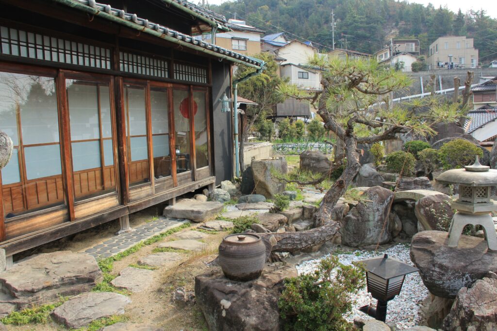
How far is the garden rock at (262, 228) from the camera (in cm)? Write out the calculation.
Opposite edges: (251, 228), (270, 230)
Real span ≈ 32.8 cm
Span in pixels = sqrt((270 - 251)^2 + (230 - 228)^2) = 19 px
Focal length ≈ 370 px
Distance from the camera = focal length * real span / span in pixels = 370 * 32.8 / 19 = 638.7 cm
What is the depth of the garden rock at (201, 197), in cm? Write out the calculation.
Opposite edges: (193, 197), (207, 198)
Real span ≈ 35.4 cm
Span in pixels = sqrt((207 - 193)^2 + (198 - 197)^2) = 14 px
Distance from the camera = focal length * real span / span in pixels = 370 * 35.4 / 14 = 935.6 cm
